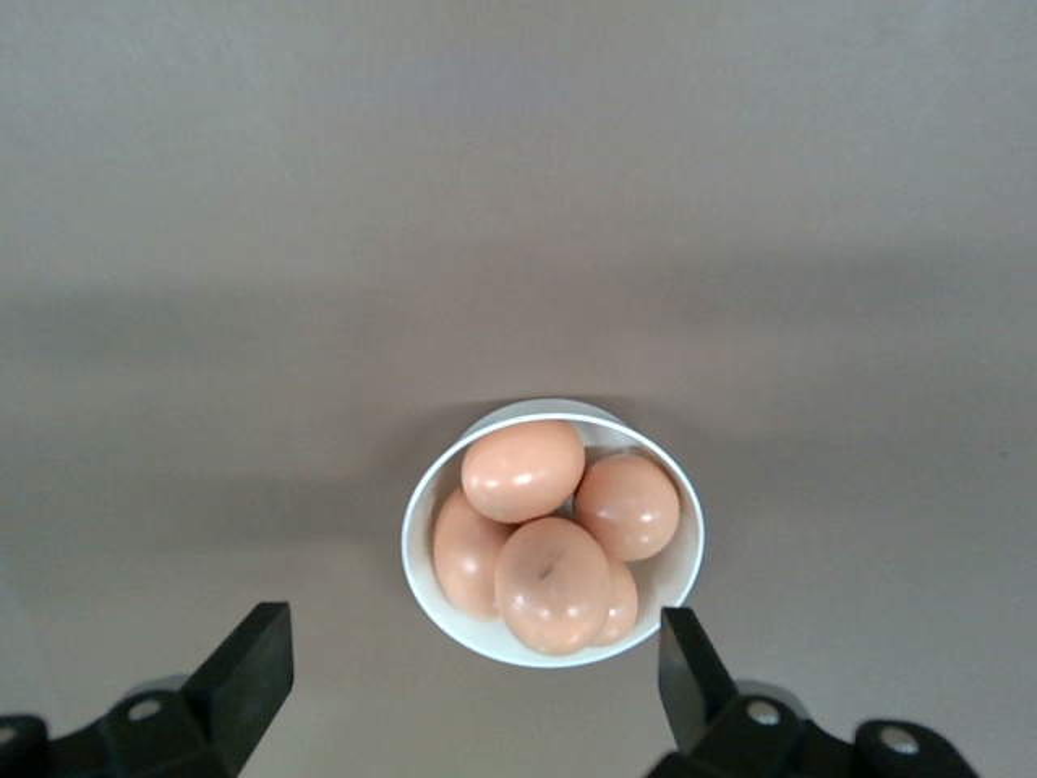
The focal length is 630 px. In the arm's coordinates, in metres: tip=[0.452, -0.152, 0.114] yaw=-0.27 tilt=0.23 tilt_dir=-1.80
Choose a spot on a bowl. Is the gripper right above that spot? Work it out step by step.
Bowl: at (665, 579)
Where the gripper would land: (488, 483)
Gap right in the picture ≈ 0.071 m
Gap up in the picture ≈ -0.051 m
Picture right, in the arm's axes = (cos(yaw), sin(yaw)) = (cos(-0.27), sin(-0.27)) = (0.964, -0.267)
Picture up, in the arm's axes = (-sin(yaw), cos(yaw)) = (0.267, 0.964)
Move = gap right * picture right + gap up * picture up = 0.071 * (0.964, -0.267) + (-0.051) * (0.267, 0.964) = (0.055, -0.068) m
Goal = tip + move = (0.452, -0.152) + (0.055, -0.068) = (0.507, -0.220) m
Length of the move = sqrt(0.055^2 + (-0.068)^2) = 0.087 m
Lined up (within 0.02 m)? 0.087 >= 0.02, so no
